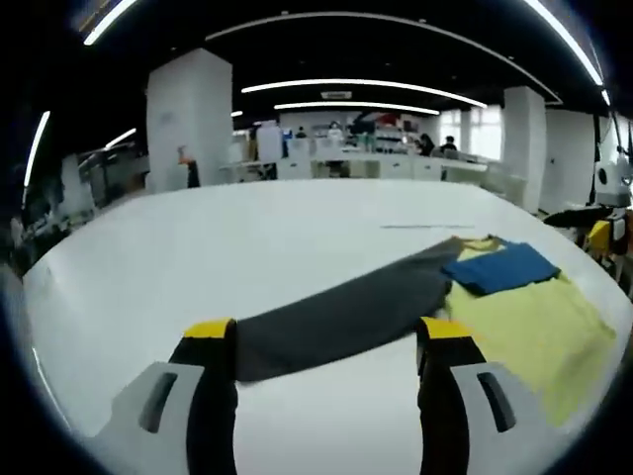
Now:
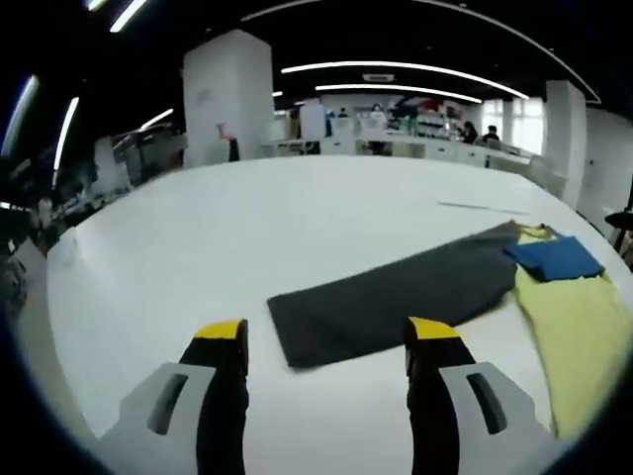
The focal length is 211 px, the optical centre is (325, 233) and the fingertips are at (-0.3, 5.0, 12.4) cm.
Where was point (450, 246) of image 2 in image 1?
[386, 269]
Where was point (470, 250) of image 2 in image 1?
[405, 272]
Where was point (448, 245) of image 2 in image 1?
[384, 268]
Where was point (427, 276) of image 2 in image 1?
[362, 299]
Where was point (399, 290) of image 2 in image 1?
[337, 313]
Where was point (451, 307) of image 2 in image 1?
[386, 325]
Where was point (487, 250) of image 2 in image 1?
[423, 271]
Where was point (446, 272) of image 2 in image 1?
[379, 295]
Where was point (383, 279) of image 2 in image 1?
[327, 302]
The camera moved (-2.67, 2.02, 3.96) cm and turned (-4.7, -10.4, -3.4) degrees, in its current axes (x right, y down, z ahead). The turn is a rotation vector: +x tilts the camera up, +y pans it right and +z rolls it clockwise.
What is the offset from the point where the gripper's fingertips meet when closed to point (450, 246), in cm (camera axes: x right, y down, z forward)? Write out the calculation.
In image 1: (386, 269)
Lens distortion: too large to triangulate
Depth by eye ≈ 26.0 cm
Right of the camera ≈ 17.8 cm
Down from the camera ≈ 1.8 cm
Offset = (right, down, depth) - fingertips = (17.8, 1.8, 26.0) - (-0.3, 5.0, 12.4) = (18.1, -3.2, 13.6) cm
Between the fingers? no
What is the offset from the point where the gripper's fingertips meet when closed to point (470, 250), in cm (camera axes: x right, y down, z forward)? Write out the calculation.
In image 1: (405, 272)
Lens distortion: too large to triangulate
Depth by eye ≈ 24.5 cm
Right of the camera ≈ 20.5 cm
Down from the camera ≈ 2.4 cm
Offset = (right, down, depth) - fingertips = (20.5, 2.4, 24.5) - (-0.3, 5.0, 12.4) = (20.8, -2.6, 12.1) cm
Between the fingers? no
